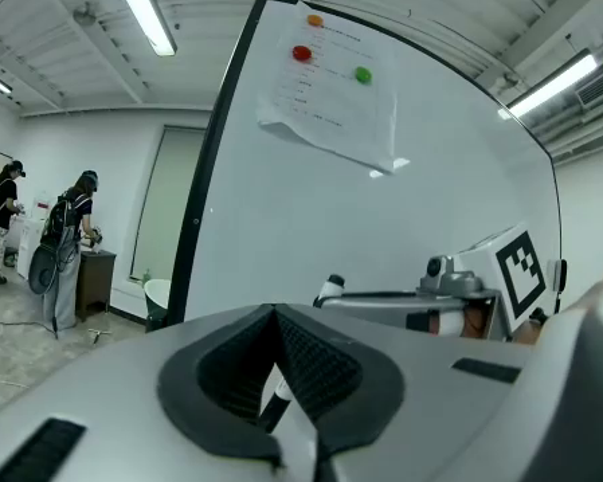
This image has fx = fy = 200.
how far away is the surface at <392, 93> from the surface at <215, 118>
Roughly 0.289 metres
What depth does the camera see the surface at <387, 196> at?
Roughly 0.265 metres
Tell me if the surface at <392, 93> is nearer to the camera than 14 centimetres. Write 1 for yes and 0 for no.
0
